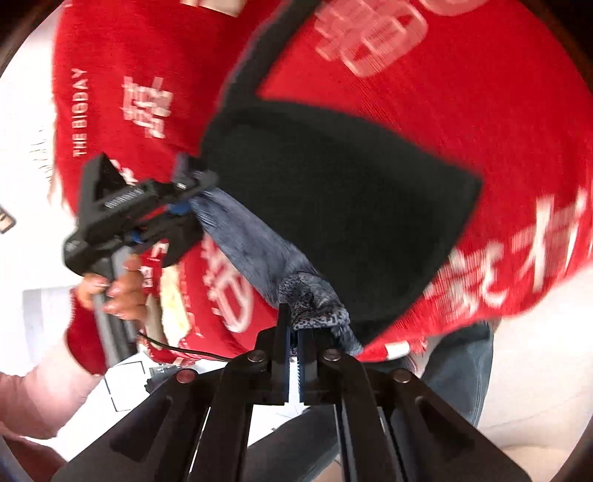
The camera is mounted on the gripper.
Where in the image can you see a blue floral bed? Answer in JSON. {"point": null}
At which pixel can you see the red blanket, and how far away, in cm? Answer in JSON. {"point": [444, 93], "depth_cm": 9.0}
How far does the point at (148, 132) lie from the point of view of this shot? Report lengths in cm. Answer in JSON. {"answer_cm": 40.5}
